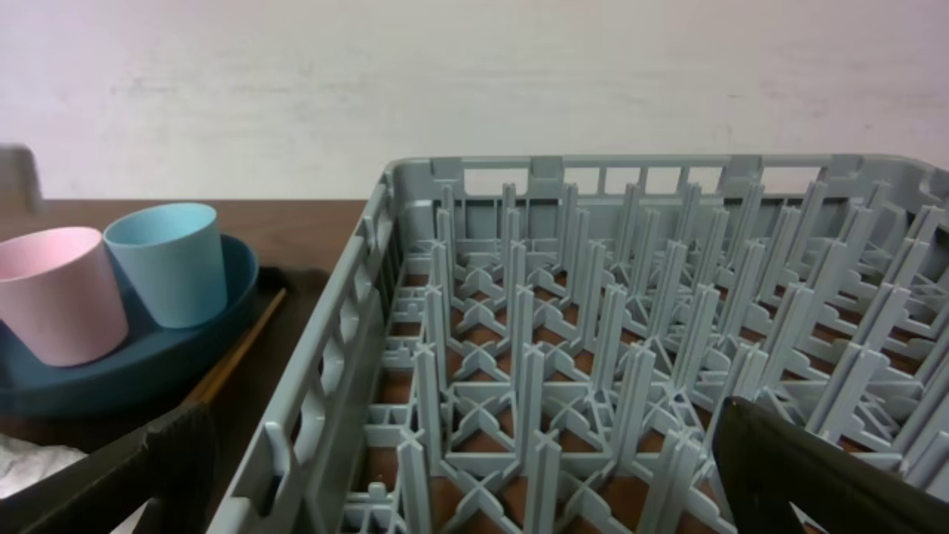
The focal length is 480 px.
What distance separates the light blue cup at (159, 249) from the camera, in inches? Estimated at 13 in.
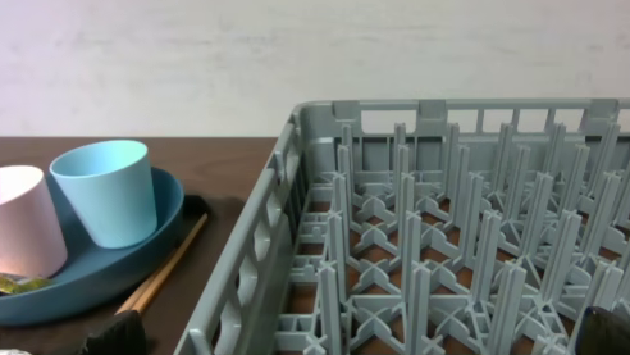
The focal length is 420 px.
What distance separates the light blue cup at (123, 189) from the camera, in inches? Estimated at 14 in.
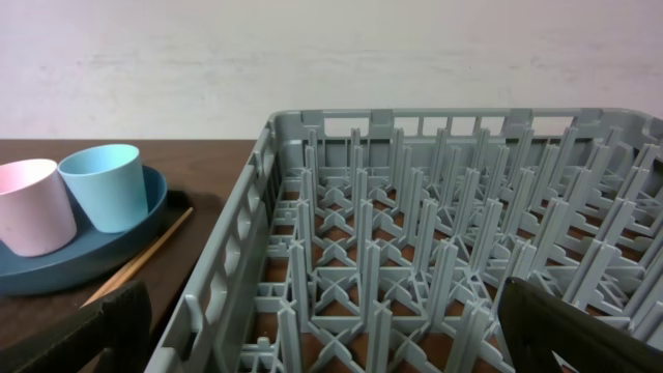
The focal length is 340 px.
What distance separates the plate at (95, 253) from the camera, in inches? Estimated at 11 in.
